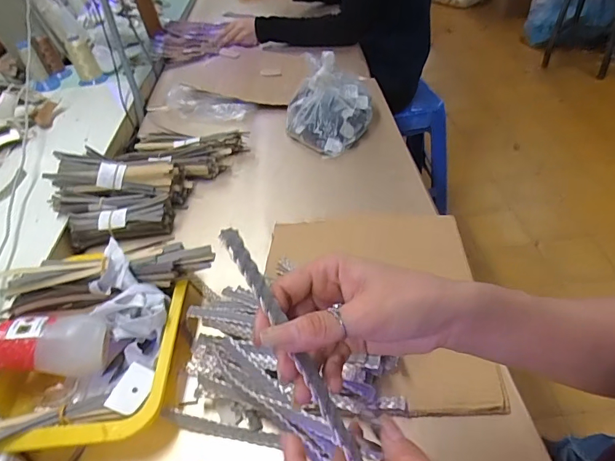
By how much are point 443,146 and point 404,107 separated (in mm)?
208

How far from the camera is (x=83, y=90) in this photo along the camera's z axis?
1.048m

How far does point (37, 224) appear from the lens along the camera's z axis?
0.671 m

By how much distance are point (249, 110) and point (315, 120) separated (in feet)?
0.637

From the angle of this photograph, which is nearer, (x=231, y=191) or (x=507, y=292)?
(x=507, y=292)

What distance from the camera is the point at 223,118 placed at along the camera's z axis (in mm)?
924

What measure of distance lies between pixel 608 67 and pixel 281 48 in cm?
202.3

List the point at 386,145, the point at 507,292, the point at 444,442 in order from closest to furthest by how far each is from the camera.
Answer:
the point at 507,292
the point at 444,442
the point at 386,145

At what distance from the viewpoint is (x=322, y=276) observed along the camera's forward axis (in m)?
0.279

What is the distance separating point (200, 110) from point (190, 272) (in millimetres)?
511

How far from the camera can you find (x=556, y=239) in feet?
4.911

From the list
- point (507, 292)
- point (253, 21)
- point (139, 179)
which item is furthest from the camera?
point (253, 21)

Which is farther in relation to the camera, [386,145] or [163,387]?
[386,145]

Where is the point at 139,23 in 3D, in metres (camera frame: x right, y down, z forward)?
(-0.511, -0.631, 1.355)

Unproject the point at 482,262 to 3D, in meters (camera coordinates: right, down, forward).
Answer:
(0.599, 0.108, 1.486)

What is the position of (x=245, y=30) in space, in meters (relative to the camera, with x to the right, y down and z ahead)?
(-0.165, -0.537, 1.183)

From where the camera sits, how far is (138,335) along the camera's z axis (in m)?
0.496

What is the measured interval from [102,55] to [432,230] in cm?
98.0

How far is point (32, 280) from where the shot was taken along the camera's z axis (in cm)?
50.4

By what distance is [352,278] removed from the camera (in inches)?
10.70

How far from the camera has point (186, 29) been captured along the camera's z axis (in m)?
1.332

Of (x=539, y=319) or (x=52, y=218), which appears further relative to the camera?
(x=52, y=218)

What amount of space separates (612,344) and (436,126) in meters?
1.235
